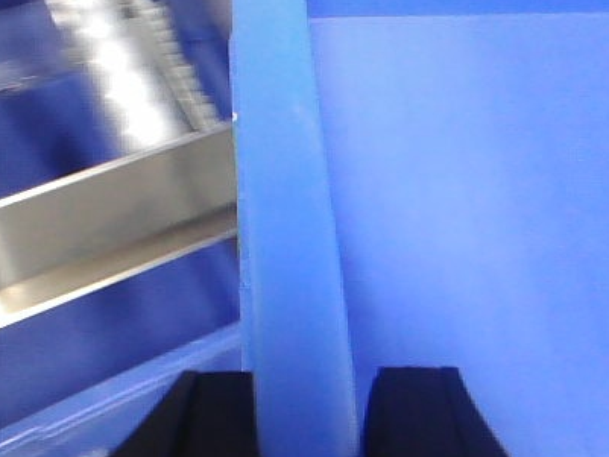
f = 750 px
Question: How far away from the viewer does the point at (x=299, y=351) sit?
1. 10.4 in 2. 2.7 in 3. 4.3 in 4. 6.7 in
Answer: 3

Question: Need depth of the point at (x=190, y=412) from the camera.
1. 5.9 in 2. 1.8 in 3. 3.9 in 4. 2.6 in
Answer: 3

Question: Which is closer: the point at (x=556, y=223), the point at (x=325, y=439)?
1. the point at (x=325, y=439) 2. the point at (x=556, y=223)
Answer: 1

Question: What's the range from the camera to the point at (x=412, y=400)?
1. 4.0 in 2. 2.4 in 3. 6.7 in
Answer: 1

Question: How far does the point at (x=381, y=182) lie from the point of view of this shot?
1. 2.7 in 2. 25.5 in 3. 12.0 in 4. 5.6 in
Answer: 3

Question: Can you tell how far the point at (x=251, y=6) is from the camera?
1. 11.7 in 2. 1.2 in 3. 5.5 in 4. 2.5 in
Answer: 3

Question: Measure the point at (x=381, y=182) to the point at (x=556, y=223), straight line.
1. 1.4 in 2. 2.9 in
Answer: 2

Question: What distance is there between the point at (x=190, y=412) and the point at (x=299, y=351), in inches?
Answer: 0.7 in

